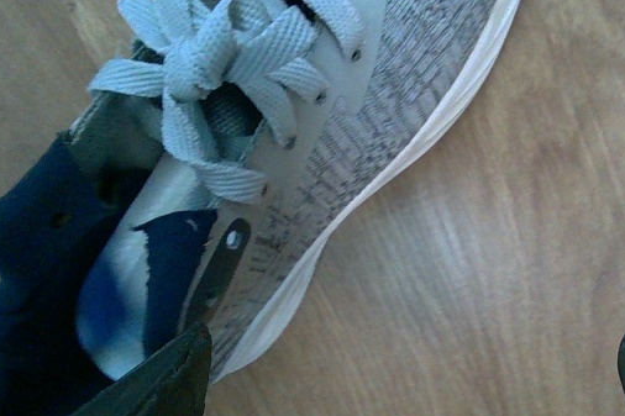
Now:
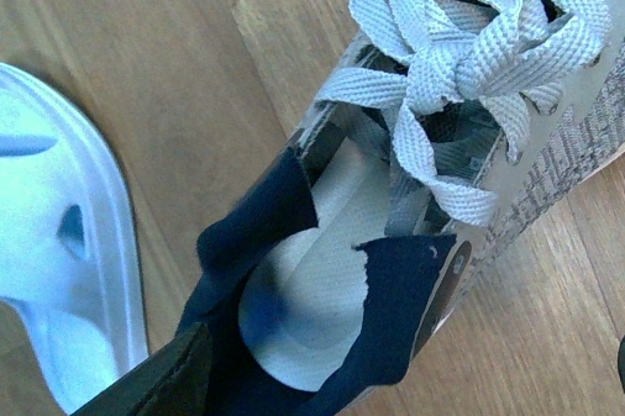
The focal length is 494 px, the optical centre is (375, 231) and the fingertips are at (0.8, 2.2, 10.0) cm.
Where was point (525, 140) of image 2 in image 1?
[291, 126]
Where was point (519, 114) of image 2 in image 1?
[279, 101]
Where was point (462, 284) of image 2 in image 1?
[255, 263]
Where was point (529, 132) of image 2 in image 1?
[294, 119]
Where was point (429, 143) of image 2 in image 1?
[195, 129]
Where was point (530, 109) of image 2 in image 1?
[291, 98]
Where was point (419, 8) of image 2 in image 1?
[182, 6]
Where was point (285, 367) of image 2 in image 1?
[121, 364]
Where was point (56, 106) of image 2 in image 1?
out of view
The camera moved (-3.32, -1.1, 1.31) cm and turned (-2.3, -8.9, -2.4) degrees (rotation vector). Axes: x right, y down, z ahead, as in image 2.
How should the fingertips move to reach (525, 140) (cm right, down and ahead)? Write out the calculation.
Same point in image 1: (291, 126)
Lens distortion: small
Corrected for the turn = (291, 126) rotated by (2.3, 8.9, 2.4) degrees = (373, 105)
Disparity in x = 373 − 525 = -152 px
Pixels from centre = 373 − 375 = -2 px
Depth = (focal length × move right − pixels from centre × move ahead) ÷ disparity = (494 × (-3.32) − (-2) × 1.31) ÷ (-152) = (-1640.08 − (-2.62)) ÷ (-152) = -1637.46 ÷ (-152) = 10.8 cm
Right of the camera = (x − centre x) × depth ÷ focal length = (525 − 375) × 10.8 ÷ 494 = 3.3 cm
Down from the camera = (y − centre y) × depth ÷ focal length = (140 − 231) × 10.8 ÷ 494 = -2.0 cm
Offset = (right, down, depth) − fingertips = (3.3, -2.0, 10.8) − (0.8, 2.2, 10.0) = (2.5, -4.2, 0.8) cm
If I closed now, would that point be between the fingertips? no
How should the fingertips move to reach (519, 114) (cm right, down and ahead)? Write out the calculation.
Same point in image 1: (279, 101)
Lens distortion: small
Corrected for the turn = (279, 101) rotated by (2.3, 8.9, 2.4) degrees = (362, 80)
Disparity in x = 362 − 519 = -157 px
Pixels from centre = 362 − 375 = -13 px
Depth = (focal length × move right − pixels from centre × move ahead) ÷ disparity = (494 × (-3.32) − (-13) × 1.31) ÷ (-157) = (-1640.08 − (-17.03)) ÷ (-157) = -1623.05 ÷ (-157) = 10.3 cm
Right of the camera = (x − centre x) × depth ÷ focal length = (519 − 375) × 10.3 ÷ 494 = 3.0 cm
Down from the camera = (y − centre y) × depth ÷ focal length = (114 − 231) × 10.3 ÷ 494 = -2.4 cm
Offset = (right, down, depth) − fingertips = (3.0, -2.4, 10.3) − (0.8, 2.2, 10.0) = (2.2, -4.6, 0.3) cm
If I closed now, would that point be between the fingertips? no
